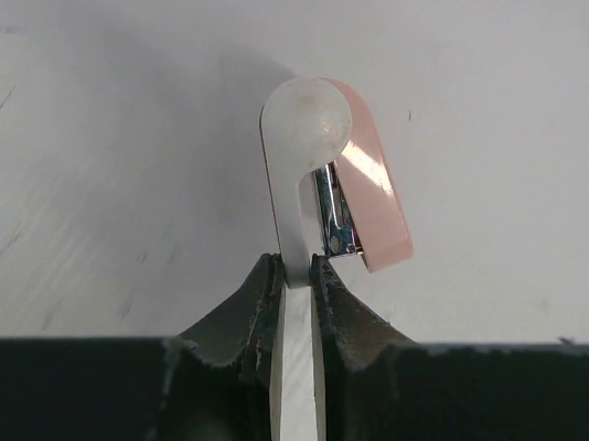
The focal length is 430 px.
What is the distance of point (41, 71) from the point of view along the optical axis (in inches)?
5.93

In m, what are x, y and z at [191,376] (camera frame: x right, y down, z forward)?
(-0.010, 0.015, 0.042)

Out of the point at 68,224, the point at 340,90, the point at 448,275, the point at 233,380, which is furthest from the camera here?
the point at 448,275

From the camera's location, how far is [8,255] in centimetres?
15.2

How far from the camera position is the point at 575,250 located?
0.204m

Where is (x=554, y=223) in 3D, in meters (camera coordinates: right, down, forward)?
(0.122, 0.001, 0.200)

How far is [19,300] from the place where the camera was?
153 mm

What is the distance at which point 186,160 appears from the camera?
163mm

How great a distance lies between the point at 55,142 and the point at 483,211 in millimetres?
175

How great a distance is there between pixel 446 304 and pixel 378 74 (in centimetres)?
10.4

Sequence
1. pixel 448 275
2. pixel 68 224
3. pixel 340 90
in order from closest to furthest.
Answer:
1. pixel 340 90
2. pixel 68 224
3. pixel 448 275

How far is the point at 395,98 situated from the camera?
0.589 feet

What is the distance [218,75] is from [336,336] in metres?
0.119

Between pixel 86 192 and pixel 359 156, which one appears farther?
pixel 86 192

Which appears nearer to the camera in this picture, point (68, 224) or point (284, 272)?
point (284, 272)

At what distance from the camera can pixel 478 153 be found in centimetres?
19.0

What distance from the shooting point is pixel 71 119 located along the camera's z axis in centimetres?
15.4

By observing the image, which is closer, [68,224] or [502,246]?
[68,224]

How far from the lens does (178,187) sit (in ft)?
0.534

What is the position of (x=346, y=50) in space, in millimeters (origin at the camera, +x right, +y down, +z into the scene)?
(21, -69, 174)

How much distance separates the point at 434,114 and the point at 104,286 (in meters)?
0.149

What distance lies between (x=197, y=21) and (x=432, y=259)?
136mm

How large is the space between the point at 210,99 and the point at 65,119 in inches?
2.03
